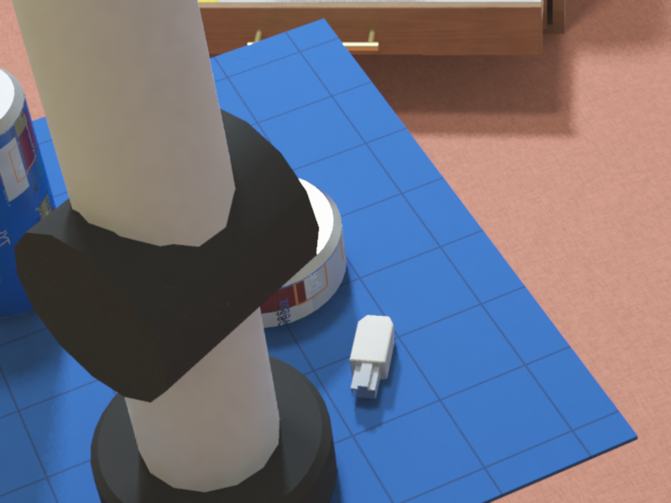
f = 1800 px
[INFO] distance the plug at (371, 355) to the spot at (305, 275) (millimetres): 52
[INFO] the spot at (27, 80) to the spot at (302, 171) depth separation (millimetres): 1506
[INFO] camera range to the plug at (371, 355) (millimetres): 865
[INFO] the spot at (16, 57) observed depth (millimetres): 2526
